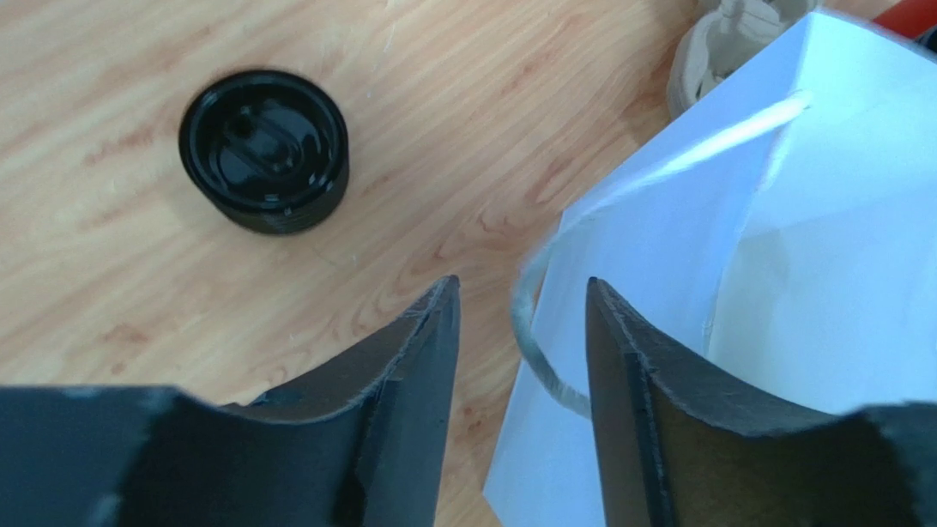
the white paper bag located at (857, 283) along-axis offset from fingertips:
7.3 centimeters
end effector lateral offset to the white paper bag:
16.5 centimeters to the right
